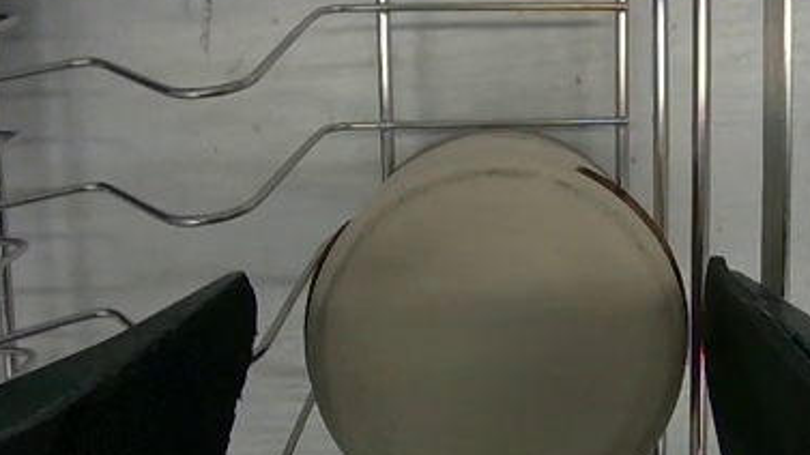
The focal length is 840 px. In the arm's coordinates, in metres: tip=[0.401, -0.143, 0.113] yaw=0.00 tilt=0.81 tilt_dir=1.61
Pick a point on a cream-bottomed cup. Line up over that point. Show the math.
Cream-bottomed cup: at (495, 331)
Spot straight below the gripper: (476, 335)
Offset right in the picture ≈ 0.004 m
Offset up in the picture ≈ 0.002 m
Picture right, in the arm's axes = (cos(yaw), sin(yaw)) = (cos(0.00), sin(0.00)) = (1.000, 0.000)
Picture up, in the arm's axes = (-sin(yaw), cos(yaw)) = (0.000, 1.000)
Move = offset right * picture right + offset up * picture up = 0.004 * (1.000, 0.000) + 0.002 * (0.000, 1.000) = (0.004, 0.002) m
Goal = tip + move = (0.401, -0.143) + (0.004, 0.002) = (0.405, -0.141) m
Length of the move = sqrt(0.004^2 + 0.002^2) = 0.004 m
Already lined up (within 0.02 m)? 0.004 < 0.02, so yes
